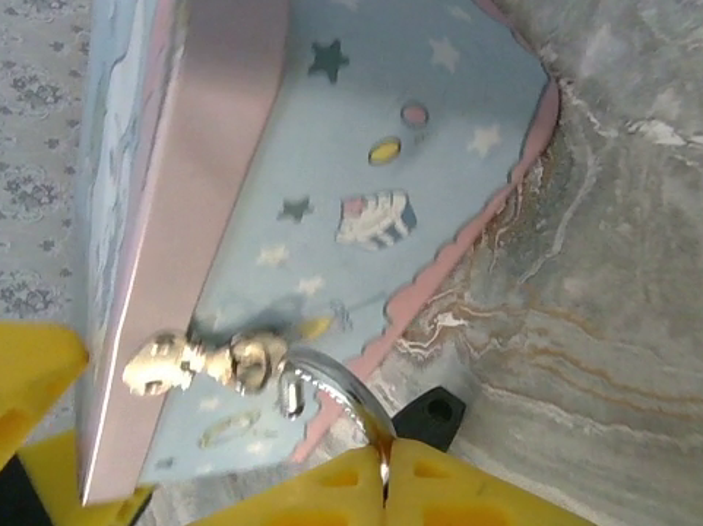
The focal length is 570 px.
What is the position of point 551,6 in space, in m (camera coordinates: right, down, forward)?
(0.041, -0.053, 0.115)

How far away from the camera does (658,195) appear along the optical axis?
0.305 feet

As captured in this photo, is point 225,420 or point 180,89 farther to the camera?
point 225,420

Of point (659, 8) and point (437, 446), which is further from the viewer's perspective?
point (437, 446)

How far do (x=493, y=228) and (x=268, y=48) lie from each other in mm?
69

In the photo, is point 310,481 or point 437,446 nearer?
point 310,481

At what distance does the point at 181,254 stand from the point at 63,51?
0.687 metres

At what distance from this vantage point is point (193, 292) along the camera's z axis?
0.111 m

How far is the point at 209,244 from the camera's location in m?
0.102

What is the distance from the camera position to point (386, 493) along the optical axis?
75 mm

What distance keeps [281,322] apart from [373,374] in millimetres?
51

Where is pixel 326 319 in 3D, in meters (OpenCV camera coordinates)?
(-0.006, 0.013, 0.135)

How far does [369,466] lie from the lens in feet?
0.270

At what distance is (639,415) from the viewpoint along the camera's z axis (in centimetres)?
9.5

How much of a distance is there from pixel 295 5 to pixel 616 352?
0.258 feet

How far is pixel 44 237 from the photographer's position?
634 millimetres

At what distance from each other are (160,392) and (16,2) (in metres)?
0.696

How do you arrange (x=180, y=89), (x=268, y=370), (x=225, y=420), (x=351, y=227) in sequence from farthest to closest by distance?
(x=225, y=420) → (x=268, y=370) → (x=351, y=227) → (x=180, y=89)

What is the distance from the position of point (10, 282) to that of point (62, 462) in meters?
0.450

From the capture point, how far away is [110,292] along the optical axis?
0.123 m

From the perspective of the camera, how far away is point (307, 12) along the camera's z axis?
85 mm

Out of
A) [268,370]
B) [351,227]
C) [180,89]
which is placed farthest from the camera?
[268,370]

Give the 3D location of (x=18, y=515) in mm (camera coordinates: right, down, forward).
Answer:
(-131, 99, 229)
